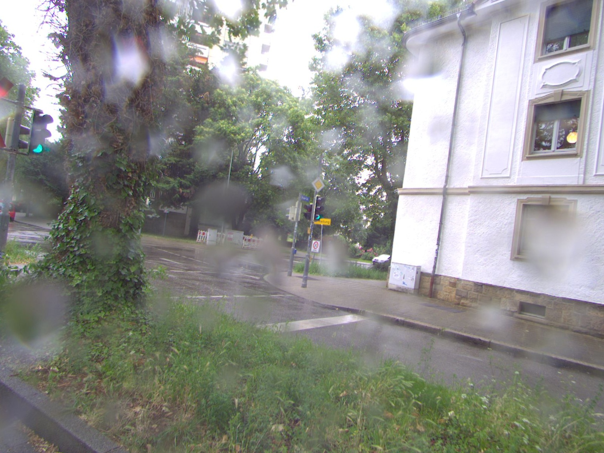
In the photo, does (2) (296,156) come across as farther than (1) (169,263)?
Yes

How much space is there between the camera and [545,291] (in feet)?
34.6

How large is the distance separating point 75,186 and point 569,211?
4167 cm

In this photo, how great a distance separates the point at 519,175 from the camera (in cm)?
1142

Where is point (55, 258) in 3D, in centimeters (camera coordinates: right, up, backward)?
(-722, -89, -1106)

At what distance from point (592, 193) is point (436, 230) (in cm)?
479

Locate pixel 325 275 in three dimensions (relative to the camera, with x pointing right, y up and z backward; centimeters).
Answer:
(115, -226, -1758)

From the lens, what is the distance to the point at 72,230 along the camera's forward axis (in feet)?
94.8

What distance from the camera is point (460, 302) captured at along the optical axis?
12203 millimetres

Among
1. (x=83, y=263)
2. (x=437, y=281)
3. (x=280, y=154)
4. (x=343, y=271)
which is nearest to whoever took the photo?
(x=83, y=263)

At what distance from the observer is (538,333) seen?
9.04m

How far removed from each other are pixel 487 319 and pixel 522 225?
3.26m

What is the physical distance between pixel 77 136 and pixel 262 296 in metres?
29.1

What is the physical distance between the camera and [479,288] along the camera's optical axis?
11804 millimetres

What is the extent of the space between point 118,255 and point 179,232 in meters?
46.5

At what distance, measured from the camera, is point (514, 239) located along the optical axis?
1130cm

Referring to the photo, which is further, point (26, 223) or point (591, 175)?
point (591, 175)

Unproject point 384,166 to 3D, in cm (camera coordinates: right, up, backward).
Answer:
(574, 402, -2595)

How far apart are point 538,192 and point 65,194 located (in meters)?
41.5

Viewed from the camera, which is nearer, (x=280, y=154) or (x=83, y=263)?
(x=83, y=263)

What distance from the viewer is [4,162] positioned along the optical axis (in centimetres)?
679

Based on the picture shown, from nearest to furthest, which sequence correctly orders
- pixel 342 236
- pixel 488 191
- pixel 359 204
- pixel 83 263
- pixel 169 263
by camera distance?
pixel 83 263
pixel 488 191
pixel 169 263
pixel 359 204
pixel 342 236

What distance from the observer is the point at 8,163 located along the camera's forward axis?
690 cm
